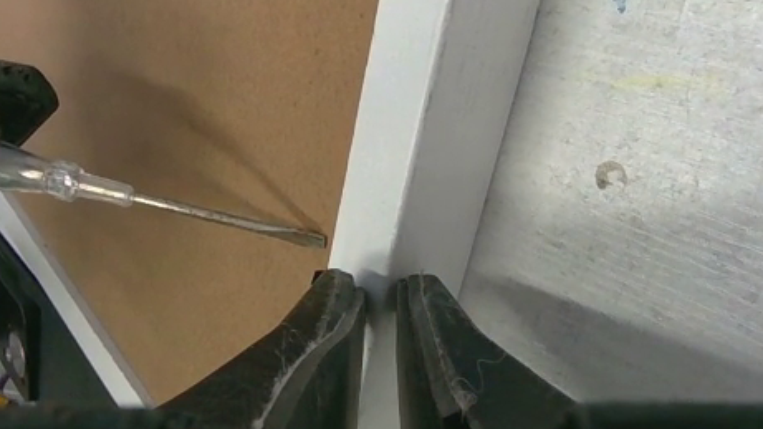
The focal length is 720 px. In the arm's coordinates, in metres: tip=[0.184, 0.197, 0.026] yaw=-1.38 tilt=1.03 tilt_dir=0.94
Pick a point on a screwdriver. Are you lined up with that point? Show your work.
Screwdriver: pixel (5, 169)
Going straight down, the gripper lands at: (378, 285)
Gap right in the image ≈ -0.094 m
Gap up in the image ≈ 0.018 m
Image right, in the arm's axes = (cos(yaw), sin(yaw)) = (cos(-1.38), sin(-1.38)) = (0.190, -0.982)
Image up, in the arm's axes = (-sin(yaw), cos(yaw)) = (0.982, 0.190)
Move = gap right × image right + gap up × image up = -0.094 × (0.190, -0.982) + 0.018 × (0.982, 0.190) = (0.000, 0.096) m
Target = tip + move = (0.184, 0.197) + (0.000, 0.096) = (0.184, 0.293) m
Distance to move = √(0.000² + 0.096²) = 0.096 m
Lined up (within 0.02 m)? 0.096 ≥ 0.02, so no
